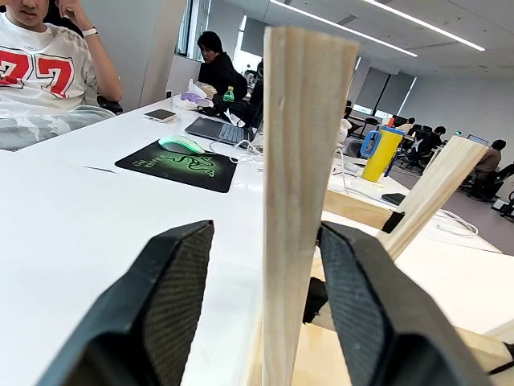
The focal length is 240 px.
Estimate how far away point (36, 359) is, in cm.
18.0
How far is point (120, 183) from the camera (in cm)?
44.8
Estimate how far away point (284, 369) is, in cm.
11.7
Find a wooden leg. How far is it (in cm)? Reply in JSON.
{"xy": [309, 64], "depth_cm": 7.1}
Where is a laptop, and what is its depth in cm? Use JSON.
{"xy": [226, 133], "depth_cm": 100.2}
